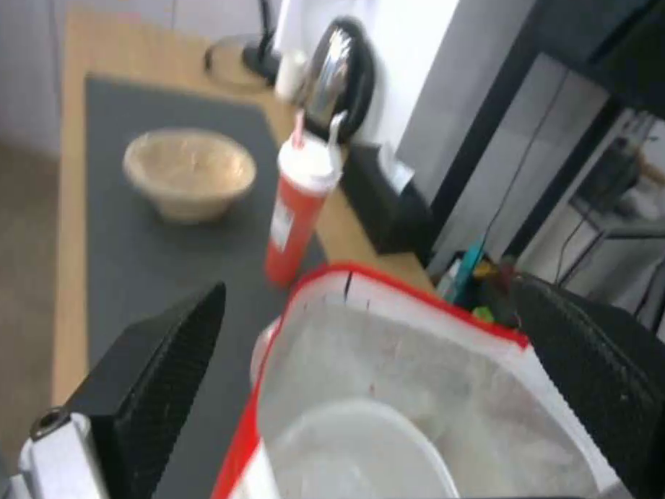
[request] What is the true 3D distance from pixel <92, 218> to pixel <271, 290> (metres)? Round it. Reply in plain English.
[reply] Looks like 0.29 meters.
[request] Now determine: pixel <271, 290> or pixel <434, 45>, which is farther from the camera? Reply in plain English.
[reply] My answer is pixel <434, 45>.
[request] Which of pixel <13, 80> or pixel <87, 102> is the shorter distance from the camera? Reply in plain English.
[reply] Should be pixel <87, 102>.
